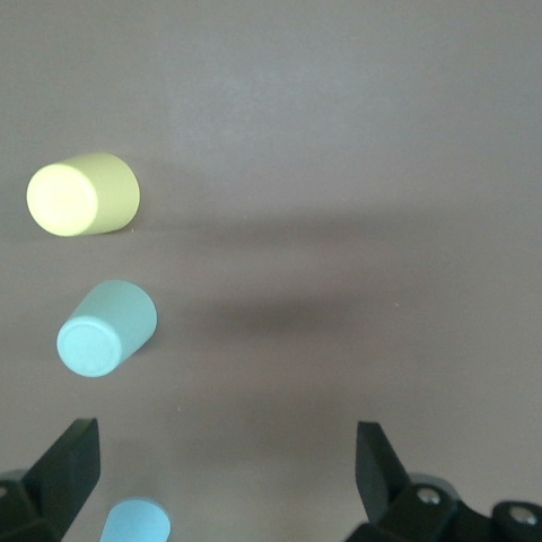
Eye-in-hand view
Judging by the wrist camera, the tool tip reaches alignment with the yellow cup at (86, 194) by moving up.
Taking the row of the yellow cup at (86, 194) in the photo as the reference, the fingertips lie below it.
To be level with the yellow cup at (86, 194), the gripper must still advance 183 millimeters.
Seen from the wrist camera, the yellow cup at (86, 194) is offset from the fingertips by 121 millimeters to the left.
